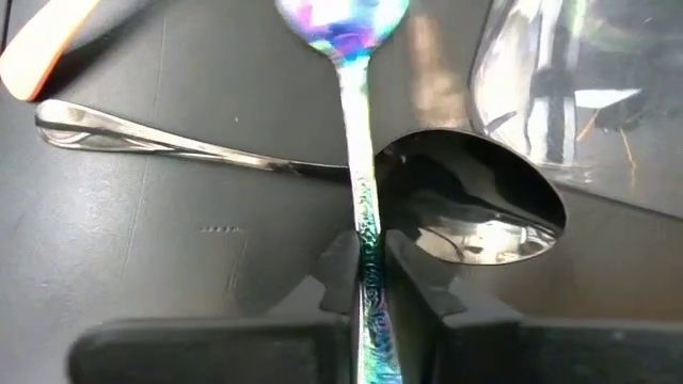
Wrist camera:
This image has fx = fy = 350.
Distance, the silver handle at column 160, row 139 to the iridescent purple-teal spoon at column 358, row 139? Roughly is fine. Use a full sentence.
The segment joining the silver handle at column 160, row 139 and the iridescent purple-teal spoon at column 358, row 139 has a length of 6 centimeters.
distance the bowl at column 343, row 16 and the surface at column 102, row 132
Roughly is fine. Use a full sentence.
Measured point to point, the bowl at column 343, row 16 and the surface at column 102, row 132 are 8 centimeters apart.
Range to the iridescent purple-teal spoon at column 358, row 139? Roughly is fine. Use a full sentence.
The distance from the camera to the iridescent purple-teal spoon at column 358, row 139 is 10 centimeters.
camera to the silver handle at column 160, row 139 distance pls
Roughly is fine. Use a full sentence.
The camera sees the silver handle at column 160, row 139 at a depth of 11 centimeters.
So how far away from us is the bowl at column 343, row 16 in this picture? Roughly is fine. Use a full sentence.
In this image, the depth of the bowl at column 343, row 16 is roughly 10 centimeters.
